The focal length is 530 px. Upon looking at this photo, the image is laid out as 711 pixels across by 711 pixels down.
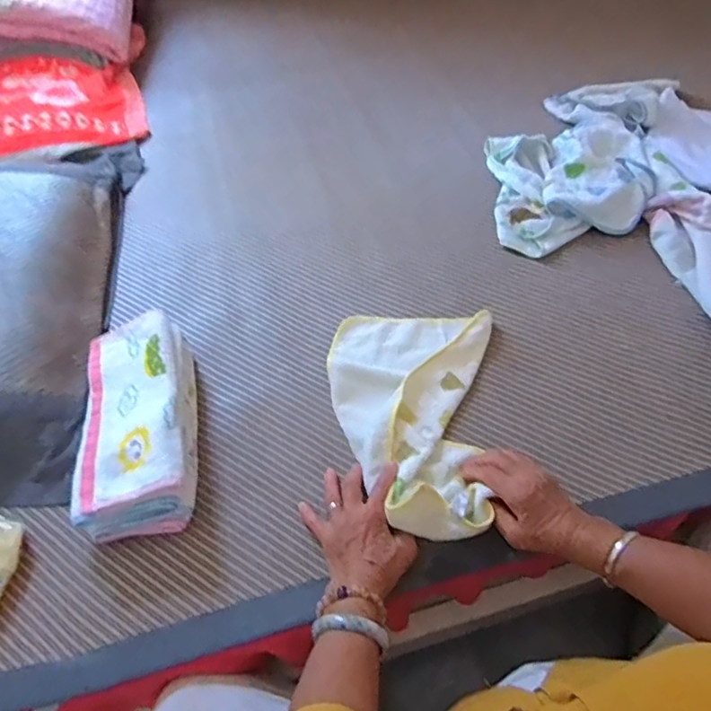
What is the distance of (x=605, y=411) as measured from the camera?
0.694 meters

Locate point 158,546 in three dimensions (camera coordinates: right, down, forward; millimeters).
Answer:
(-226, 219, 607)

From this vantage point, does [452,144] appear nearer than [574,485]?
No

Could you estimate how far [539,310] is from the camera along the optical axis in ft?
2.617

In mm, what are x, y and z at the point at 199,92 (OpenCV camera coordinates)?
(-357, -602, 1214)

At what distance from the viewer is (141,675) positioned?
53.7cm

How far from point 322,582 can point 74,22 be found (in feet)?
4.147

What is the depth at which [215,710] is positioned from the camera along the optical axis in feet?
1.672

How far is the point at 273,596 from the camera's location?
568 mm

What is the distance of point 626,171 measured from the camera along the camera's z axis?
85.2cm

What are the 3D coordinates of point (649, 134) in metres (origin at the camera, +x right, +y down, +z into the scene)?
(0.524, -0.394, 0.943)

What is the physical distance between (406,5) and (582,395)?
1296 millimetres

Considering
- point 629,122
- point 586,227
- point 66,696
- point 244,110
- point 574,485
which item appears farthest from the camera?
point 244,110

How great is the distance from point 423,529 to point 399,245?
1.529 ft

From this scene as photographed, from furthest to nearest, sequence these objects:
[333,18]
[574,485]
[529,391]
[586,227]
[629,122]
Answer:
[333,18] > [629,122] > [586,227] > [529,391] > [574,485]

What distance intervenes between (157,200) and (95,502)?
605mm

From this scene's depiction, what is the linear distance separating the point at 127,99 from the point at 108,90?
0.166 feet

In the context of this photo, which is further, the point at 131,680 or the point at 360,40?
the point at 360,40

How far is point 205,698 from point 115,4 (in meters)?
1.420

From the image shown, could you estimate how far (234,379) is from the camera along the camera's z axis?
749mm

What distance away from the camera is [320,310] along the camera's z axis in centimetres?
81.4

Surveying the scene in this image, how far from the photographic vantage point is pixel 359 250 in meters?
0.869

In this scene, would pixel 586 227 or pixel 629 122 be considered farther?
pixel 629 122
